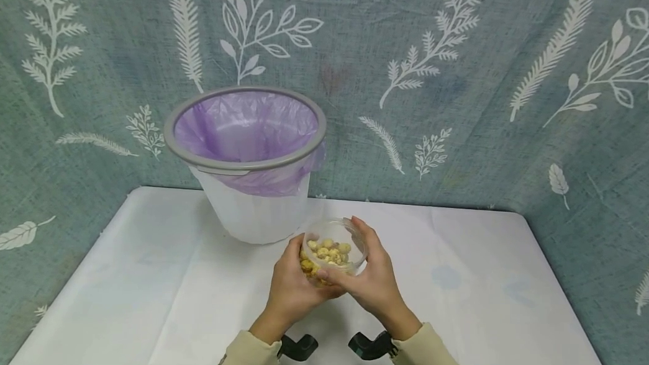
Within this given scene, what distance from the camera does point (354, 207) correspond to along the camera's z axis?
0.78 meters

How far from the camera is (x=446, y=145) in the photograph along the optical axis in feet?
2.18

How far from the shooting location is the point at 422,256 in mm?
674

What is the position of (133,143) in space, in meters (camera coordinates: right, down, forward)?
(-0.434, -0.098, 0.685)

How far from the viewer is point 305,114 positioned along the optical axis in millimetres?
560

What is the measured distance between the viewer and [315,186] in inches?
30.53

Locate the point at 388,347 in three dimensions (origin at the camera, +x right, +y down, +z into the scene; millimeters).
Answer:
(86, 246, 397)

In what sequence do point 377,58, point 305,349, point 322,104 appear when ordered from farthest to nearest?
point 322,104 → point 377,58 → point 305,349

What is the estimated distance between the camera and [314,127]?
54.9 centimetres

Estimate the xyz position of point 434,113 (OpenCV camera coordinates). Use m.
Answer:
(0.226, -0.158, 0.618)

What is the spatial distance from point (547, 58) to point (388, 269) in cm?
49.4

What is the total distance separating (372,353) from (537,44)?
0.61 metres

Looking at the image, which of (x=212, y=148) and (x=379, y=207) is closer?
(x=212, y=148)

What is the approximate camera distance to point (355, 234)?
48.3cm

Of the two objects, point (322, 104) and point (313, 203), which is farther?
point (313, 203)

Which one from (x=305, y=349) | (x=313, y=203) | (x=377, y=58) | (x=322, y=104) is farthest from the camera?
(x=313, y=203)

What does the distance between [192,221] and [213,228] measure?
0.183 ft

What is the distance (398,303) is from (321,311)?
0.20 m

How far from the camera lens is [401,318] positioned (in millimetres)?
387

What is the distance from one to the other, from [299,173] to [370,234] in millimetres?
158

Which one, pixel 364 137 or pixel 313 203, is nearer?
pixel 364 137

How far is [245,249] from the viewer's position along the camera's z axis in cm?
64.6

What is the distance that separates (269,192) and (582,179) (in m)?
0.63
